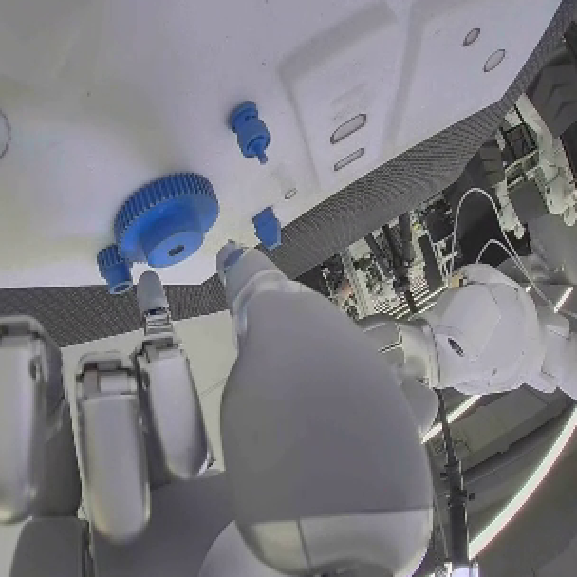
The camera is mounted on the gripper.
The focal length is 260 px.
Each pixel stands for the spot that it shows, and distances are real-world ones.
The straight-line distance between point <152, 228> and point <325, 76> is 103 mm.
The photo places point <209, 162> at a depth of 123 mm.
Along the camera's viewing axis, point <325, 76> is 107 mm out.
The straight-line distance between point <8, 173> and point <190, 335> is 1169 mm.
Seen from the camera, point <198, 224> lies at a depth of 136 mm.
